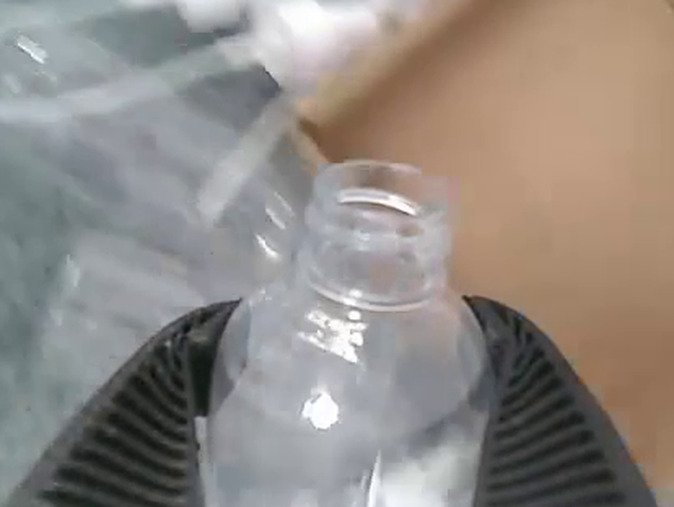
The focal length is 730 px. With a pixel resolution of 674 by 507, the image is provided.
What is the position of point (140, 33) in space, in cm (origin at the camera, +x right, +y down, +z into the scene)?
(-6.4, -7.2, 24.1)

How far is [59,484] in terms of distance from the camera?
0.088 meters

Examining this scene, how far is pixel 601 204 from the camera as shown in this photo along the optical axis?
11.00 inches

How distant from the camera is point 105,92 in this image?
24.0 centimetres

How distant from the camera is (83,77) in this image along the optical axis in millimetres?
238

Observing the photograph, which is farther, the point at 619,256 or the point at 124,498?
the point at 619,256

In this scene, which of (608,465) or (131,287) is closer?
(608,465)

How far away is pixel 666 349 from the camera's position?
283 mm

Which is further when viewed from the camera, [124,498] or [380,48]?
[380,48]

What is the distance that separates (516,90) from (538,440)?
0.660 ft

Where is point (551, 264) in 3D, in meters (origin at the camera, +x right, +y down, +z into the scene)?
(0.082, 0.004, 0.277)

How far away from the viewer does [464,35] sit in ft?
0.880

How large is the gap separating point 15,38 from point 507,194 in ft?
0.577

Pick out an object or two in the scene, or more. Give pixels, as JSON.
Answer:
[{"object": "uncapped bottle", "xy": [370, 248]}]

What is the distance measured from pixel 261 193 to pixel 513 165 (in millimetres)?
96

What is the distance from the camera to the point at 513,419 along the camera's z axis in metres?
0.101

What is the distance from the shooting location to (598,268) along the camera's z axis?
27.9 cm

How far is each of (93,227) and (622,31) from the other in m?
0.210
